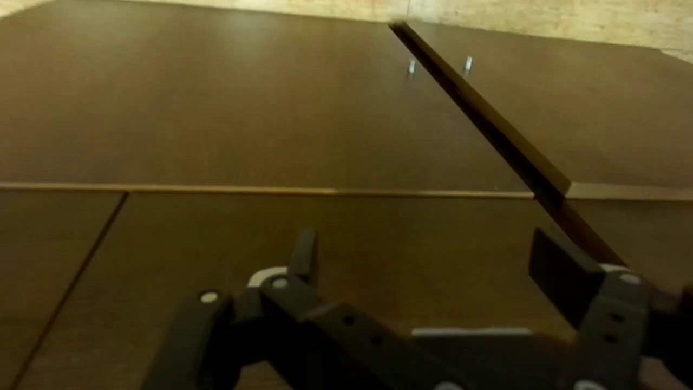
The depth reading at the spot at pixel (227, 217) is 301 millimetres.
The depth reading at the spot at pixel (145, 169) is 343 millimetres.
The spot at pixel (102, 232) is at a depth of 277 millimetres.
